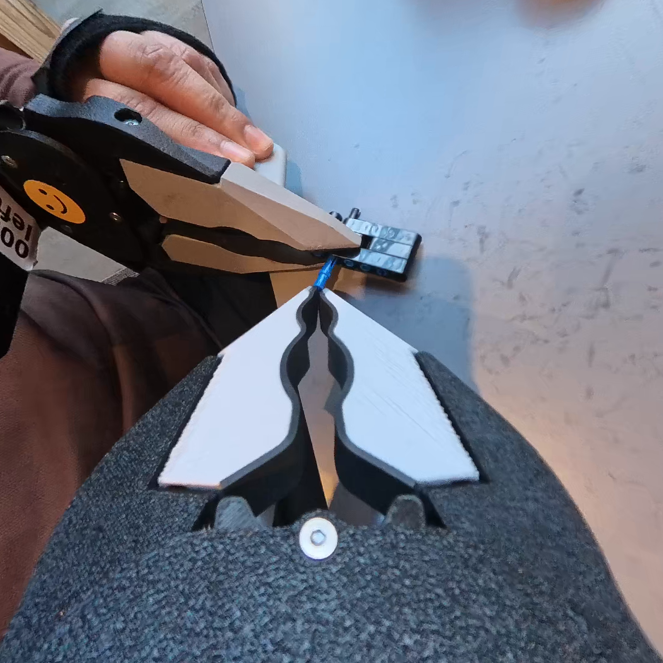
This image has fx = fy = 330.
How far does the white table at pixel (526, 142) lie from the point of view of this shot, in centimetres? The white table at pixel (526, 142) sits about 15.1 centimetres away.
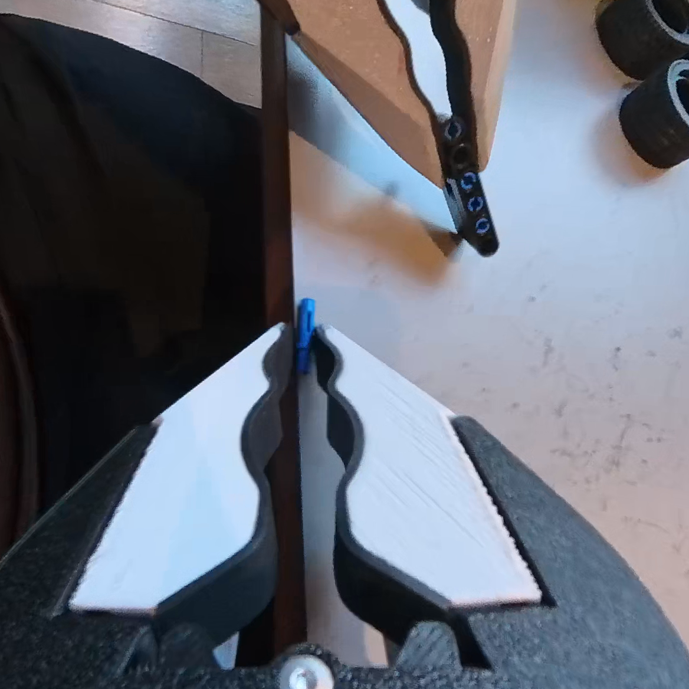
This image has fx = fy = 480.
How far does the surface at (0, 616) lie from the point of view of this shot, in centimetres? The surface at (0, 616) sits about 5.6 centimetres away.
